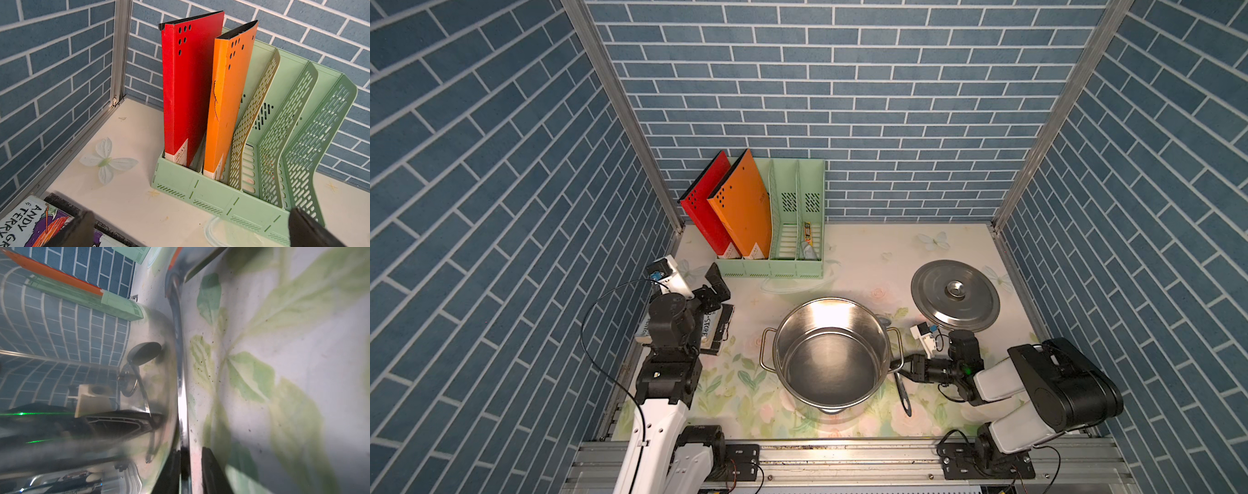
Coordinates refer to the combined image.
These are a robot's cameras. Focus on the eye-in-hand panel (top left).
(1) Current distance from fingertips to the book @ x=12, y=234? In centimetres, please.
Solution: 32.5 centimetres, roughly.
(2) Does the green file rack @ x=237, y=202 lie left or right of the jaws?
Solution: Right!
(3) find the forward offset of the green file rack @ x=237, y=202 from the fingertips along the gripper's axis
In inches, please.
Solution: 7.6 inches or so.
